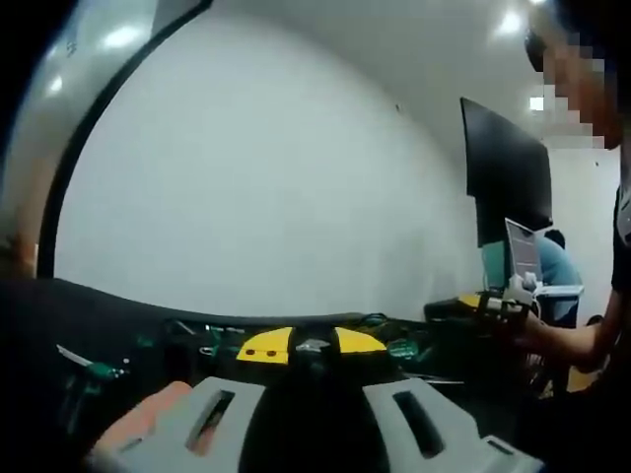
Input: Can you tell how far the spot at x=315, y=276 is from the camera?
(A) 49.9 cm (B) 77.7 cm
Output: (B)
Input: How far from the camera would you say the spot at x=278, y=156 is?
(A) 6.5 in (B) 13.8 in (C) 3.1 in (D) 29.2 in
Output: (D)
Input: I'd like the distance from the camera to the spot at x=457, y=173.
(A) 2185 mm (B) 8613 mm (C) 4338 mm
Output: (A)
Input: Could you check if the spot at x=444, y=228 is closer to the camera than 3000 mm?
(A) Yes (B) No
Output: (A)
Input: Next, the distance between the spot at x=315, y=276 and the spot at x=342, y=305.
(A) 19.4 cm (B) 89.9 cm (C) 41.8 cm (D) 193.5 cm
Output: (A)
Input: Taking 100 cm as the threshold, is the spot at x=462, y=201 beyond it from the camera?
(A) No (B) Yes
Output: (B)
